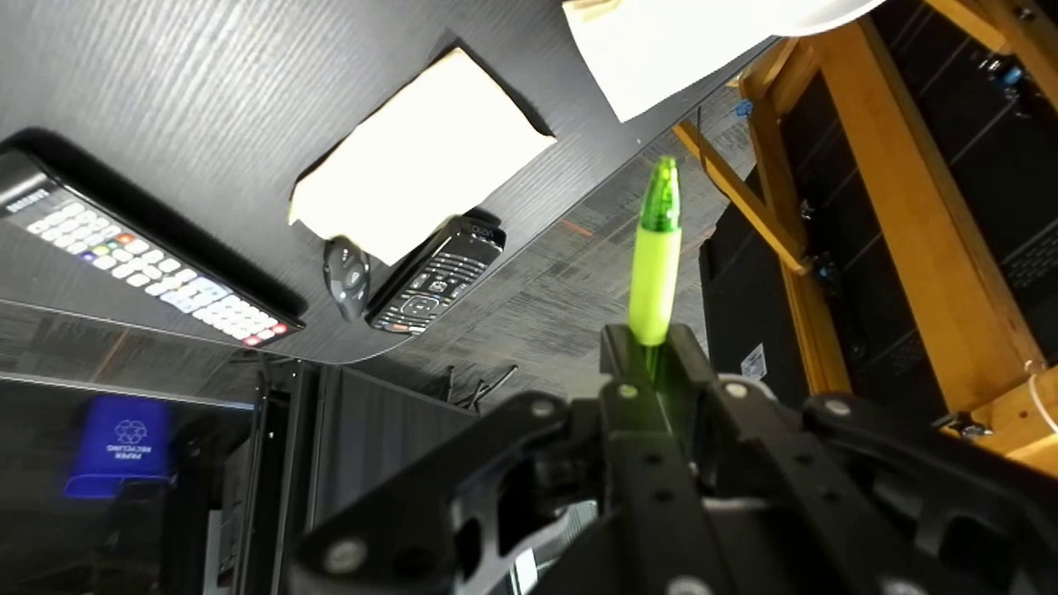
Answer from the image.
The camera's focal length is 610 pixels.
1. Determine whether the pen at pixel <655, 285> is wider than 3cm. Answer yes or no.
no
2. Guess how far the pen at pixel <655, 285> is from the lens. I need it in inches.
6.0in
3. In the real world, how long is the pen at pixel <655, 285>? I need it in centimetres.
4.9cm
